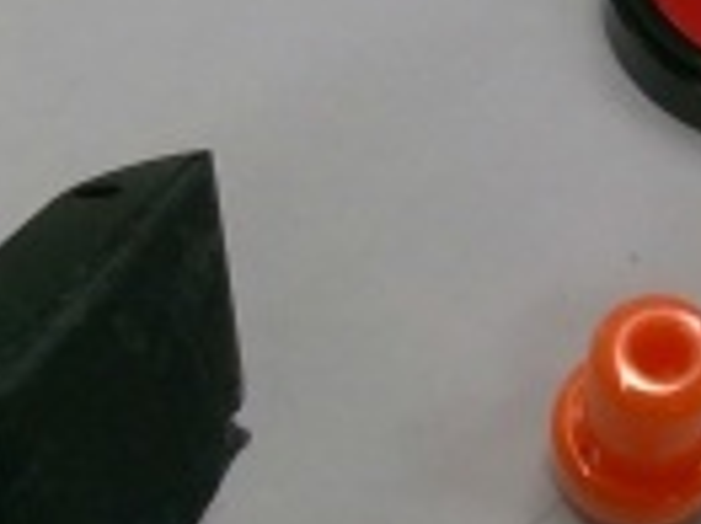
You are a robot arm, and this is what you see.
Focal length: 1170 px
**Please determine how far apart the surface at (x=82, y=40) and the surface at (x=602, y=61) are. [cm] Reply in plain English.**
roughly 9.5cm

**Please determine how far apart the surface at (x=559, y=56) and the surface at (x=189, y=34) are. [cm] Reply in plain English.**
roughly 6.8cm

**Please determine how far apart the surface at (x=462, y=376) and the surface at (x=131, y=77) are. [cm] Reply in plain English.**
roughly 8.6cm

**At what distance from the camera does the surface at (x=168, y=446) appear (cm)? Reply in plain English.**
Roughly 9.9cm.

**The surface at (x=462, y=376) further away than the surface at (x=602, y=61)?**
No

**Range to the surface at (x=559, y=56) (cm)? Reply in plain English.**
Roughly 21.6cm from the viewpoint.

